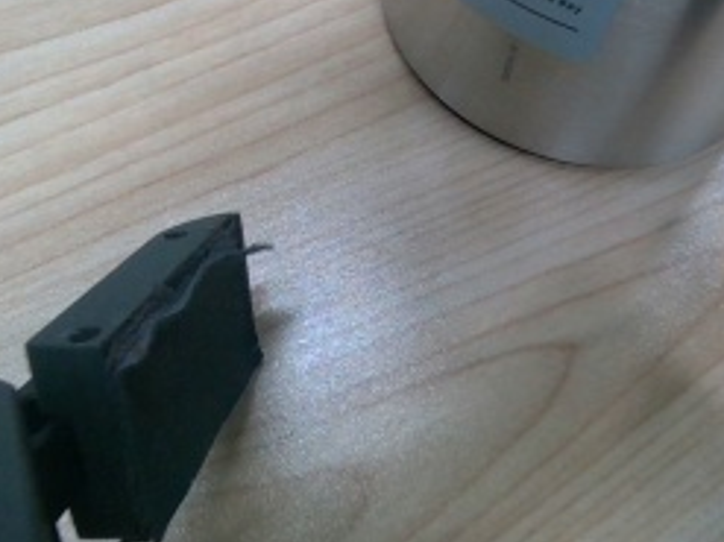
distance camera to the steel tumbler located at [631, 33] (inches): 3.4
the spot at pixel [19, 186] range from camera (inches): 4.7
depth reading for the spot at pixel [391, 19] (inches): 5.0
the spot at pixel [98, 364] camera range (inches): 2.6
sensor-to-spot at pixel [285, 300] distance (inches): 4.4
